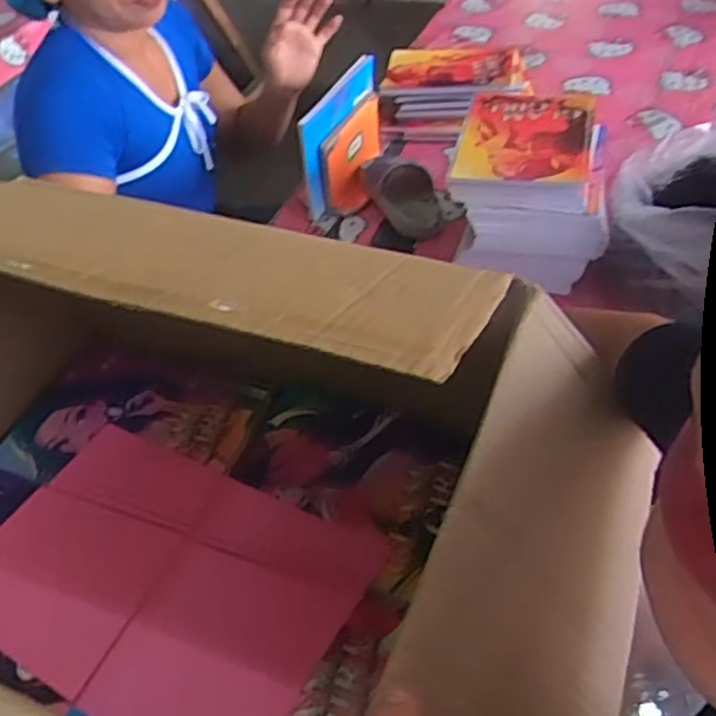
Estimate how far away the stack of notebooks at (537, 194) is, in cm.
91.2
